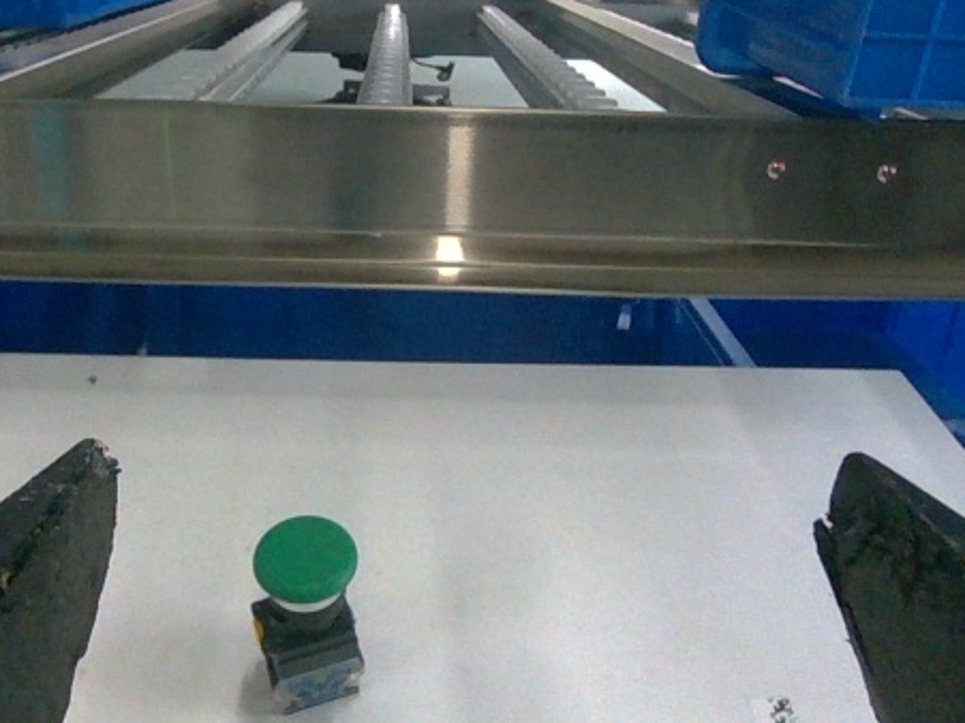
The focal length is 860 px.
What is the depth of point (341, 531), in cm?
32.4
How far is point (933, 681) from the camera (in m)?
0.080
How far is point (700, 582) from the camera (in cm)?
40.6
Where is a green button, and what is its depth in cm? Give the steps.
Position in the image: (304, 555)
Edge pixels: (253, 560), (356, 560)
Span in the image = 356 - 253 = 103 px
True span ~ 3.7 cm
Distance from the camera = focal length * true span / span in the image = 860 * 3.7 / 103 = 30.9 cm
